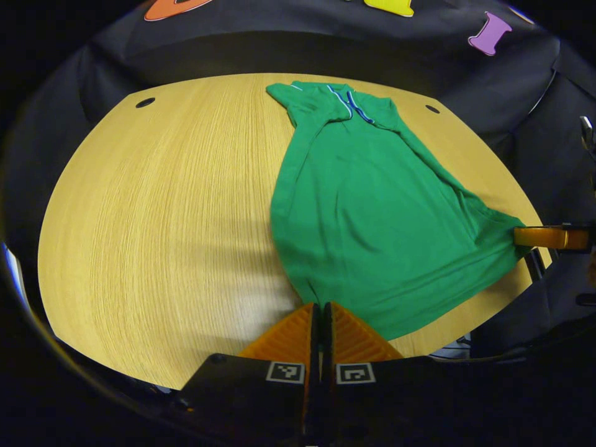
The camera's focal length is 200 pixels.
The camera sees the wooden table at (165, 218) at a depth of 0.188 meters.
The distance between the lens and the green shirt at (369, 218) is 0.213 meters.
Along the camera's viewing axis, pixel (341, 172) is 0.245 meters out.
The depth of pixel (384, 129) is 0.316 meters.
